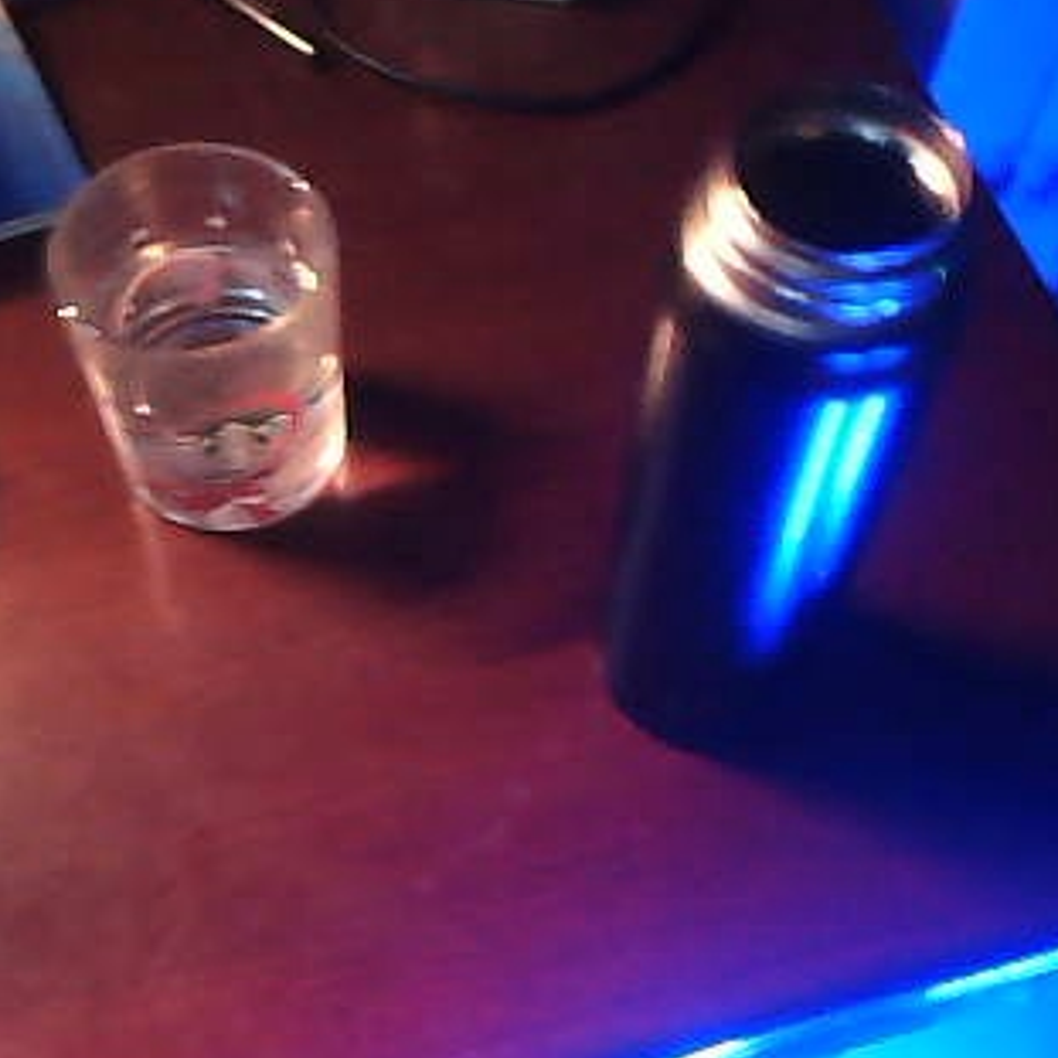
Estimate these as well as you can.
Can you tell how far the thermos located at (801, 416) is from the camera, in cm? around 31.9 cm
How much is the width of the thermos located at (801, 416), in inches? around 2.3 in
